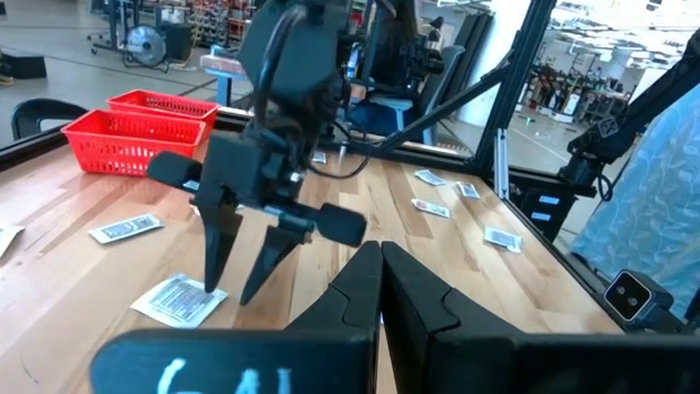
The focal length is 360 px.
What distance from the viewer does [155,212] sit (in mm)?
415

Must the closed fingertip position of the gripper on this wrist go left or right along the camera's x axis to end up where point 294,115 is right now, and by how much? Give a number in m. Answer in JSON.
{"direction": "left", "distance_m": 0.054}

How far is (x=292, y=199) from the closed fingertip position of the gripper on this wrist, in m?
0.196

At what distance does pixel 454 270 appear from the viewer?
0.437m

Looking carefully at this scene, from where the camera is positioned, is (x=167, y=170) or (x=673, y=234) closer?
(x=167, y=170)

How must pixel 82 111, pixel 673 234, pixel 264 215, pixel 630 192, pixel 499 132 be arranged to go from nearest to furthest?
pixel 264 215, pixel 82 111, pixel 499 132, pixel 673 234, pixel 630 192

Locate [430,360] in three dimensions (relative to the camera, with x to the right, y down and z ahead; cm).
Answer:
(1.4, 2.8, 6.1)

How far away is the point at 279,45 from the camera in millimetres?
217

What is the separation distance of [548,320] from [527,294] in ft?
0.133

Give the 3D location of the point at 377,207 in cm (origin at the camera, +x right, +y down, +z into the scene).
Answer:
(4.0, 1.0, 55.6)

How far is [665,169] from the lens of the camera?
1.468 metres

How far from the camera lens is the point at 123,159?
46.0cm

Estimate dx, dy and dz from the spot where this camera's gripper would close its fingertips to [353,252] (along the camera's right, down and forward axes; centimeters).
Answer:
(-0.9, 4.3, 31.8)

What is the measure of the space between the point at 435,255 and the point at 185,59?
13.929ft

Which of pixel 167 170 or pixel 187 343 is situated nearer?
pixel 187 343

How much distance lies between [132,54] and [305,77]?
4405 mm

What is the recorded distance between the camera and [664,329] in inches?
15.20

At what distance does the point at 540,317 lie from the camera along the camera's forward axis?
38.7 cm

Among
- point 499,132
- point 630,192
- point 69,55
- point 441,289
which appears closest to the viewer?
point 441,289

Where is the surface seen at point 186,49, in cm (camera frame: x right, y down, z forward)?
(-180.2, -163.6, 381.2)

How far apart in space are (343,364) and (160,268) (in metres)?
0.354

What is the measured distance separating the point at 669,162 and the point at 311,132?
178.9cm

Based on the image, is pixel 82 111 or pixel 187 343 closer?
pixel 187 343

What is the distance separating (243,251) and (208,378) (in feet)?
1.211

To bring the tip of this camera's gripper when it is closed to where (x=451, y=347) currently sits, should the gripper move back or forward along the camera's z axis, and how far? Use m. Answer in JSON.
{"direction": "back", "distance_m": 0.056}

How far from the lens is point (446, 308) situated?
0.215ft

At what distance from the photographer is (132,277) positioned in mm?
317
